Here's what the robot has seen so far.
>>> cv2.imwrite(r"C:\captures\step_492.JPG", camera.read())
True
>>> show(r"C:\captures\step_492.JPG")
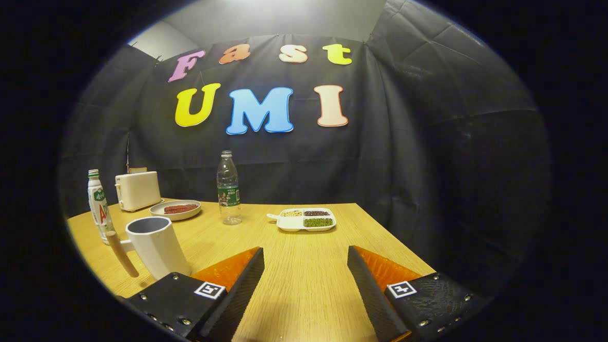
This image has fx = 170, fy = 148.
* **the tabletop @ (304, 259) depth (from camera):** 25.7 cm
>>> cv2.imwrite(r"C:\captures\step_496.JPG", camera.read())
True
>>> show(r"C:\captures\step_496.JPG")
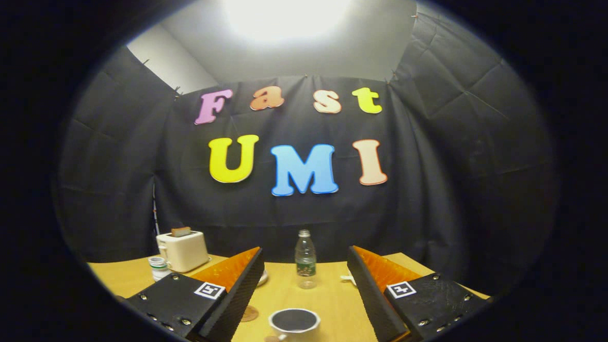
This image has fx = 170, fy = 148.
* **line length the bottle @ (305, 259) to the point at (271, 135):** 78.2 cm
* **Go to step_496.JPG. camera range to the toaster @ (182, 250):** 42.1 cm
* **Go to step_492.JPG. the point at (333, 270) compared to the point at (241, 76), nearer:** the point at (333, 270)
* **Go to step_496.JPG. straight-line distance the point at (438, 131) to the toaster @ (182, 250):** 127.5 cm
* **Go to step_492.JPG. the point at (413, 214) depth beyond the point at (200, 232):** 26.9 cm
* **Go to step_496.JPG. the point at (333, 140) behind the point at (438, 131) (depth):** 30.6 cm
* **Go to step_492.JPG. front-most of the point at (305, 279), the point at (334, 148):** the point at (305, 279)
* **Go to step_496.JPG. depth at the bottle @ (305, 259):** 40.3 cm
